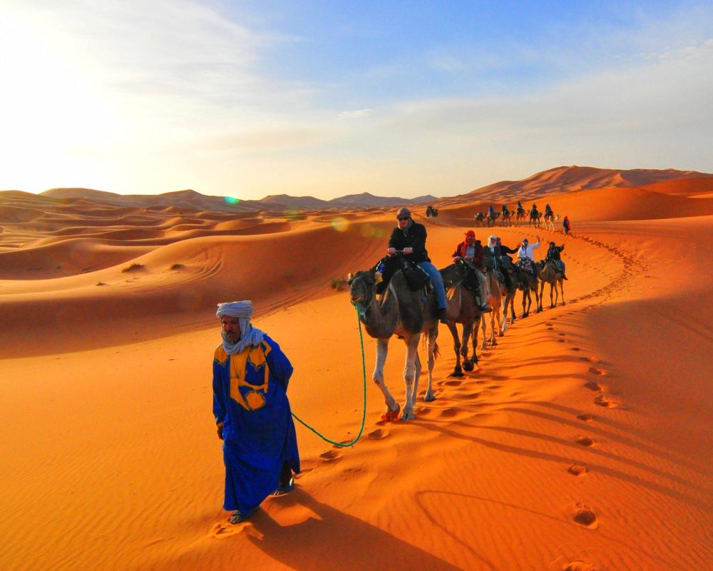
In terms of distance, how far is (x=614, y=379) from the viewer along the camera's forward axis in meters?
6.96

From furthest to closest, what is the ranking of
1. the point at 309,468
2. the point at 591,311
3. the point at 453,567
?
the point at 591,311 → the point at 309,468 → the point at 453,567

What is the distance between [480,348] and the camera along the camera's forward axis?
10836 mm

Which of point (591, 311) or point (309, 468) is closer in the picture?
point (309, 468)

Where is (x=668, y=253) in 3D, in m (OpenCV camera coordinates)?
(15.86, -1.65, 22.95)

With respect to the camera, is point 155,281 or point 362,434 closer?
point 362,434

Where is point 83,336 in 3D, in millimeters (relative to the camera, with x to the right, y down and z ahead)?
(-10268, 1914, 16953)

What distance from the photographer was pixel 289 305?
72.0ft

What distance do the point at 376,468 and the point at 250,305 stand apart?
89.2 inches

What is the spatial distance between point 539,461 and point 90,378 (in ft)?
35.6

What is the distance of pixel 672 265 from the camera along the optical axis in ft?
66.2

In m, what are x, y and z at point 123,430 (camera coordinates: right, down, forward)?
(-3.93, 2.45, 7.62)

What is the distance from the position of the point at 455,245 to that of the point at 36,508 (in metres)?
25.2

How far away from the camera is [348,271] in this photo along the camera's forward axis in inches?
1090

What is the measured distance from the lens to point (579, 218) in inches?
1847

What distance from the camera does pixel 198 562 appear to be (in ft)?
12.5

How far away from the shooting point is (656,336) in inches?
389

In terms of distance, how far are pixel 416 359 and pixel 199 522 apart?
147 inches

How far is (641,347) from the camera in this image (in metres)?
9.04

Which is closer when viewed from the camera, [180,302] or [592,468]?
[592,468]

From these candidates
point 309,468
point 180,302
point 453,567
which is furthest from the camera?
point 180,302

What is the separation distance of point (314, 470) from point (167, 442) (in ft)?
9.88

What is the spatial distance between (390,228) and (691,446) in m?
30.3
